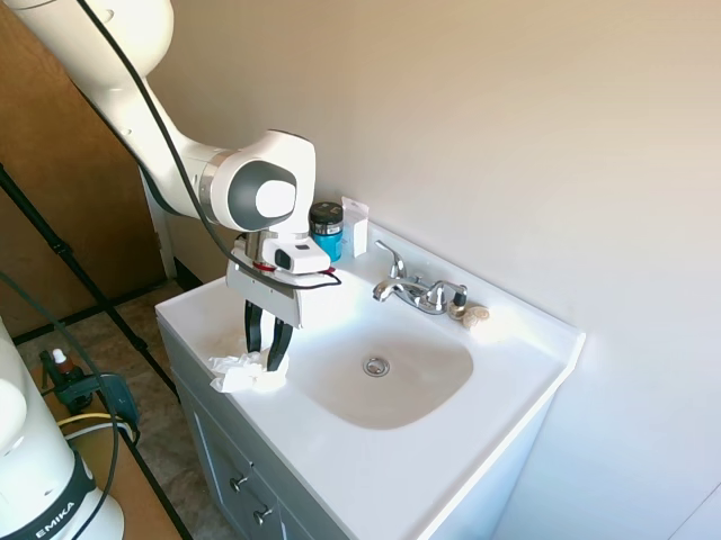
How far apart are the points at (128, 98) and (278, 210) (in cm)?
19.4
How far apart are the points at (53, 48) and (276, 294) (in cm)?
37.0
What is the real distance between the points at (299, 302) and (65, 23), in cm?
37.0
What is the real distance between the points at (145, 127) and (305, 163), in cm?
19.2
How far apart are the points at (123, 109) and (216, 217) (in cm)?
14.4
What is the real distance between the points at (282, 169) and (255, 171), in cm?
4.6
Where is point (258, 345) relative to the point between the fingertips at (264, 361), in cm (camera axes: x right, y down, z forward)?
-1.3, -2.2, 1.9
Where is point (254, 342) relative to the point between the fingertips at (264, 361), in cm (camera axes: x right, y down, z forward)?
-1.8, -2.9, 1.0
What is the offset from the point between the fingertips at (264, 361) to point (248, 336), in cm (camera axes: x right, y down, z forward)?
-2.6, -3.8, 0.5
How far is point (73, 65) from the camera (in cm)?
35.2
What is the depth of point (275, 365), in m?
0.659
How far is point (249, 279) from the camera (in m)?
0.667
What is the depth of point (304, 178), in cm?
58.7
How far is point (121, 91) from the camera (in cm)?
40.8
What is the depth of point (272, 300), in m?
0.631
